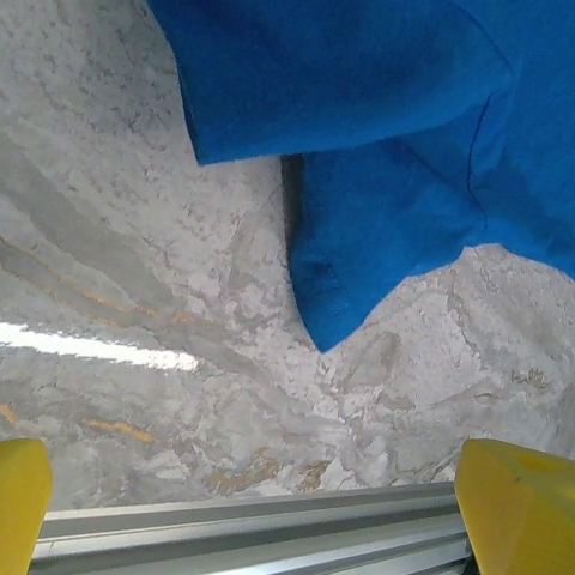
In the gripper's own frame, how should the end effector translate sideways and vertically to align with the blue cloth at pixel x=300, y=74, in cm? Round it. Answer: The gripper should go 1cm to the right and 7cm up.
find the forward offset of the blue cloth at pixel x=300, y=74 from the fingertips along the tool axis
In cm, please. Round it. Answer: 6cm more.
